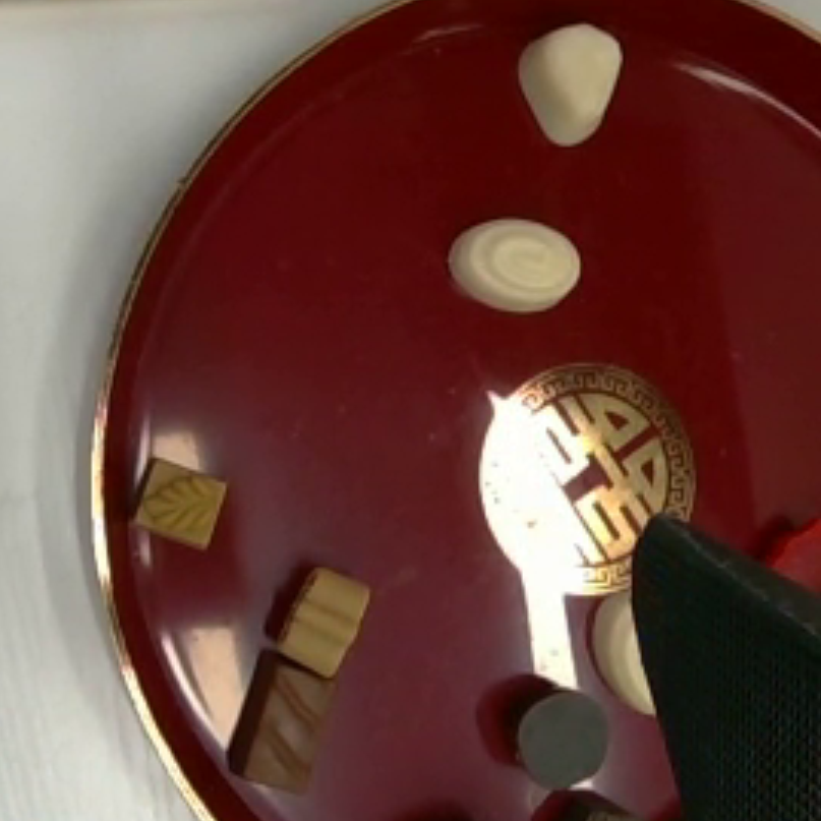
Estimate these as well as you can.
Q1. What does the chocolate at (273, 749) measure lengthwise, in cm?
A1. around 3.2 cm

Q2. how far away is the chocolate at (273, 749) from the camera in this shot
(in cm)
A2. around 32.3 cm

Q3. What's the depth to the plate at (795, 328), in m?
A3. around 0.381 m

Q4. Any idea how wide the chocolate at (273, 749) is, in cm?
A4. around 2.2 cm

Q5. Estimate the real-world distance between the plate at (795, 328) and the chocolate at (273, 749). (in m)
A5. around 0.211 m

